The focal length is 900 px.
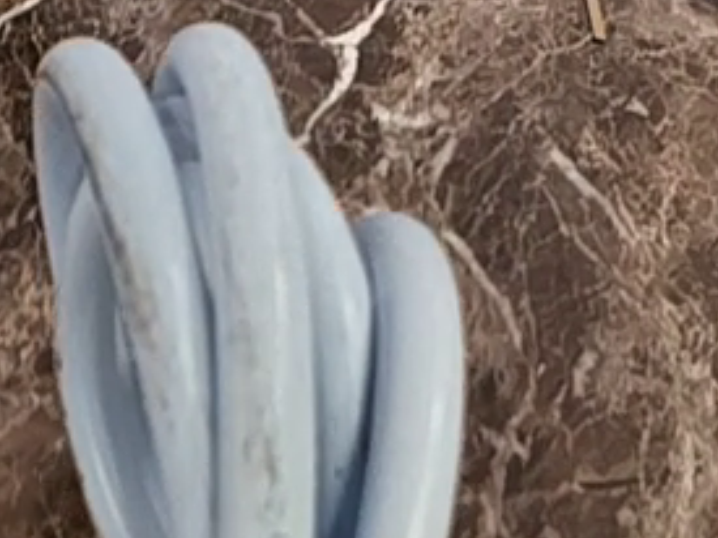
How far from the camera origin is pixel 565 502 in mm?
206

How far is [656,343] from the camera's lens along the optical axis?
23.8 cm

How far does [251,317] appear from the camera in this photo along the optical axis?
6.4 centimetres

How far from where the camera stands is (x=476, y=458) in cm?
21.1

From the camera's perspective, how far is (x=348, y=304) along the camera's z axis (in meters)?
0.072

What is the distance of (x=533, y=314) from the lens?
0.785 ft

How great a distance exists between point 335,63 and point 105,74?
8.85 inches

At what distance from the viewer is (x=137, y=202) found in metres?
0.068

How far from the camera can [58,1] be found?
11.94 inches

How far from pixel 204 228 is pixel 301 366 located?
14 mm

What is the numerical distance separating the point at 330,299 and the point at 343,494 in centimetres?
1.6

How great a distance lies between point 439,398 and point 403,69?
0.239 meters

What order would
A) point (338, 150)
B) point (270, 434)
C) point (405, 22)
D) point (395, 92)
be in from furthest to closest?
point (405, 22) → point (395, 92) → point (338, 150) → point (270, 434)

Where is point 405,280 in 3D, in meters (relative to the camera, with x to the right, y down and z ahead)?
(0.004, 0.001, 0.075)

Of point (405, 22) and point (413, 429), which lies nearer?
point (413, 429)

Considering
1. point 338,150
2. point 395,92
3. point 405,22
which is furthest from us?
point 405,22

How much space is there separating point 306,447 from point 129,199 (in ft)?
0.078

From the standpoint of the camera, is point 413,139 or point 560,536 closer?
point 560,536

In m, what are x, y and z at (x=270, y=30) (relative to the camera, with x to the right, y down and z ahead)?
(-0.030, -0.083, 0.303)

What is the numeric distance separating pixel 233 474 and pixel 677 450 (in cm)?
18.2

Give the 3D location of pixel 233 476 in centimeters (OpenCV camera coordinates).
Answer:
(-0.9, 1.5, 6.4)

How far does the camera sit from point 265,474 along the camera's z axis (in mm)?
63

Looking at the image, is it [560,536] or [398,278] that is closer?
[398,278]
